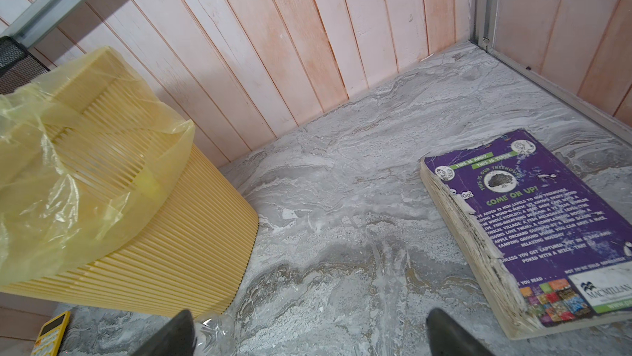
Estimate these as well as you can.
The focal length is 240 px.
Q: What is the Euclidean distance from the gripper fingertips to the purple book? Roughly is fine. Don't use digits.
A: twenty-six centimetres
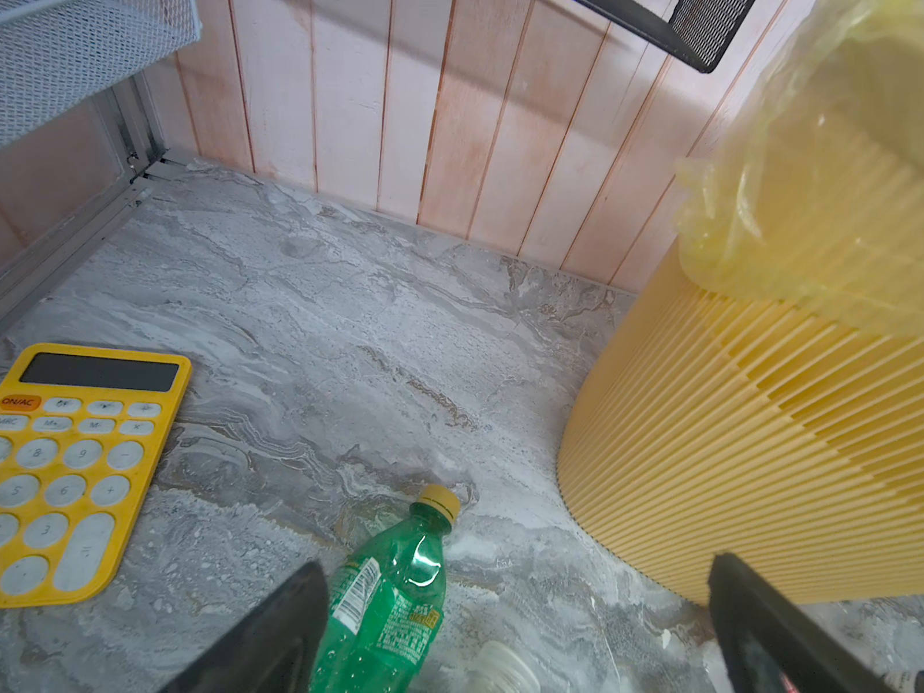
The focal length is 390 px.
Q: What is the Euclidean distance from the gripper fingertips to the green plastic bottle seen at (x=388, y=593)? Roughly is fine. Don't use digits.
A: eighteen centimetres
